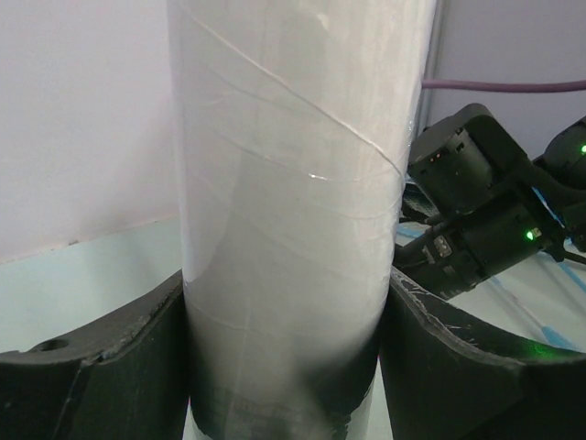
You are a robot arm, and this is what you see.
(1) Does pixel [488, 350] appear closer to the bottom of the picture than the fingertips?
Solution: yes
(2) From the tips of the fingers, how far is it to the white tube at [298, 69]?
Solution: around 3.5 inches
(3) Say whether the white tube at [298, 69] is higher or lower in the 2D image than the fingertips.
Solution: higher
